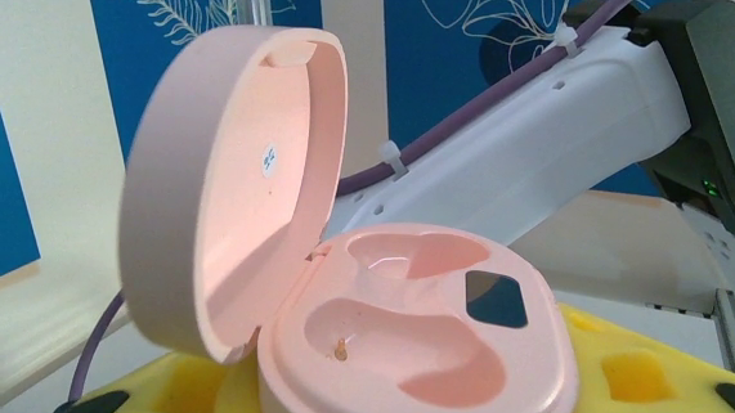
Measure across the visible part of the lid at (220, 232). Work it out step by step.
Real size ≈ 3.8 cm
Edges: (196, 353), (261, 27)
Apparent size = sqrt((261 - 196)^2 + (353 - 27)^2) = 332 px
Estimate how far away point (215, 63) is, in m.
0.054
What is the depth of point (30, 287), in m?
0.566
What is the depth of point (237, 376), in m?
0.066
